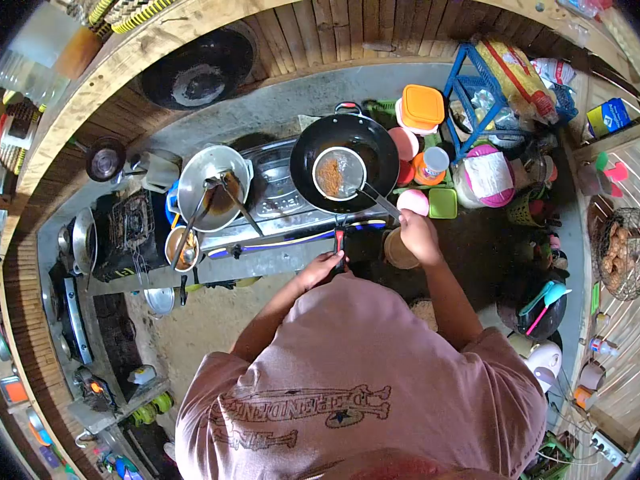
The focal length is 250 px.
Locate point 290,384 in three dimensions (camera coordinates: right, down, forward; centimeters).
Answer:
(-3.5, 16.5, 24.6)

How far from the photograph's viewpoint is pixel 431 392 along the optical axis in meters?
0.203

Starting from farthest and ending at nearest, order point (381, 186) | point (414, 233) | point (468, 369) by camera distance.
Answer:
point (381, 186)
point (414, 233)
point (468, 369)

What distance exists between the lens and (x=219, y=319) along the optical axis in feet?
5.468

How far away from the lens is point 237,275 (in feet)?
3.142

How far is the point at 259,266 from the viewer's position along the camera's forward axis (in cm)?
94.3

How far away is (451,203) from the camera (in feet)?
2.578

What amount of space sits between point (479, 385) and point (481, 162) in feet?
2.271

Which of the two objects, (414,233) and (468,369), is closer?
(468,369)

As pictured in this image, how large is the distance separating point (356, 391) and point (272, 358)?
4.93 inches

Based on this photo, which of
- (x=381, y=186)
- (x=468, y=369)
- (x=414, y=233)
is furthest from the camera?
(x=381, y=186)

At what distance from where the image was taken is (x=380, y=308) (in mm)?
394

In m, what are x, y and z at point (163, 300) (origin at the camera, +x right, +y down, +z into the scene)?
(-1.194, 0.449, 1.552)

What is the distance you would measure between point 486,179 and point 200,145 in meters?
1.123

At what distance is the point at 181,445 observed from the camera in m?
0.177

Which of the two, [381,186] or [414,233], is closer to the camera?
[414,233]

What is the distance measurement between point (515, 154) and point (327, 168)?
81.6cm

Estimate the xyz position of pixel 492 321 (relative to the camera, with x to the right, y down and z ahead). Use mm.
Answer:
(714, 331, 792)

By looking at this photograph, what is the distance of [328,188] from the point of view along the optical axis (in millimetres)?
700

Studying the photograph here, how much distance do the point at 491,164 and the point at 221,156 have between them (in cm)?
90.1

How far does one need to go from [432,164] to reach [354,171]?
26.1 centimetres

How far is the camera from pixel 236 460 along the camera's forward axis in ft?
0.521
